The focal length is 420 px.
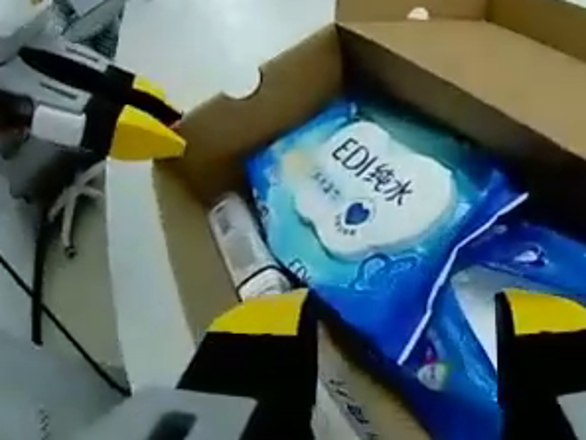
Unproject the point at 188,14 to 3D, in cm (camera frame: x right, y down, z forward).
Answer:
(-23.4, -39.7, 76.2)

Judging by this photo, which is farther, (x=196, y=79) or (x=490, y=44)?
(x=196, y=79)

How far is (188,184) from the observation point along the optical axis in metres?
0.29

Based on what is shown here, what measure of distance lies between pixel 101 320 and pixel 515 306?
1.73 meters

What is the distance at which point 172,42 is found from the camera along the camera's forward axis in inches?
26.80

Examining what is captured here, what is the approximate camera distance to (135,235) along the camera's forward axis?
370 millimetres

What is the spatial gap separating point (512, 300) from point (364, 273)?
108 millimetres

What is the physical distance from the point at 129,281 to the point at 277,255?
0.16m

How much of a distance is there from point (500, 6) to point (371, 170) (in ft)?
0.66

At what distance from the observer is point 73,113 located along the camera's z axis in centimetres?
20.6

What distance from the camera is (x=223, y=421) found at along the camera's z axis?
0.223ft

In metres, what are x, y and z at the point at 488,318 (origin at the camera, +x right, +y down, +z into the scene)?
(0.069, 0.040, 0.141)

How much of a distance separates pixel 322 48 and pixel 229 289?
6.57 inches

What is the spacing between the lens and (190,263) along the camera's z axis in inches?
8.16

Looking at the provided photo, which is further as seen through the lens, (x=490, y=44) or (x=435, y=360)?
(x=490, y=44)

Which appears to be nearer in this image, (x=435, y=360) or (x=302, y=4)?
(x=435, y=360)

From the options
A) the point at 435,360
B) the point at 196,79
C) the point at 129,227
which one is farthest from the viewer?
the point at 196,79

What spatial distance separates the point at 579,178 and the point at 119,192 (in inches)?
16.70

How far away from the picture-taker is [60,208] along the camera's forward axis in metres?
1.99

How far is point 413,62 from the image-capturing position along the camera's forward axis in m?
0.19

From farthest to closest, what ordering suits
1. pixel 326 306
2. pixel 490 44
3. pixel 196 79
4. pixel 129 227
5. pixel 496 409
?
pixel 196 79 > pixel 129 227 > pixel 490 44 > pixel 326 306 > pixel 496 409

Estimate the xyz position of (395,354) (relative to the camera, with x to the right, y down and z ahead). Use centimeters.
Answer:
(3.8, 5.6, 16.0)

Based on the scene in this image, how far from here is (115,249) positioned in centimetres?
37.1
